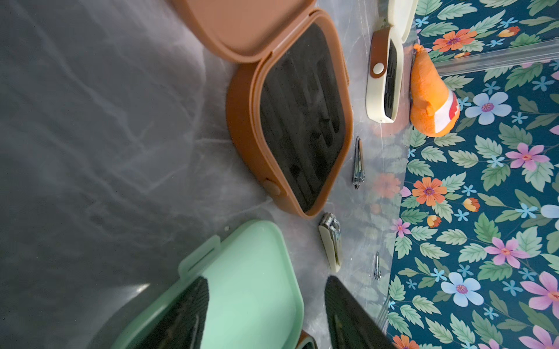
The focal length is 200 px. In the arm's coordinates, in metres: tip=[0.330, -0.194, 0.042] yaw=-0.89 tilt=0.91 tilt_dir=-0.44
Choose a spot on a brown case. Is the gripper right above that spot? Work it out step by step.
Brown case: pixel (249, 30)
Where the gripper would land: (235, 265)
Error right in the image ~ -0.003 m
Error up in the image ~ 0.111 m
Image right, in the arm's axes = (cos(yaw), sin(yaw)) = (cos(-0.89), sin(-0.89)) = (0.629, -0.777)
Image up, in the arm's axes = (-sin(yaw), cos(yaw)) = (0.777, 0.629)
Move = error right * image right + error up * image up = -0.003 * (0.629, -0.777) + 0.111 * (0.777, 0.629) = (0.084, 0.072) m
Goal = tip + move = (0.330, -0.194) + (0.084, 0.072) = (0.414, -0.122) m
Distance to move = sqrt(0.084**2 + 0.072**2) = 0.111 m
Lined up (within 0.02 m)? 0.111 >= 0.02, so no
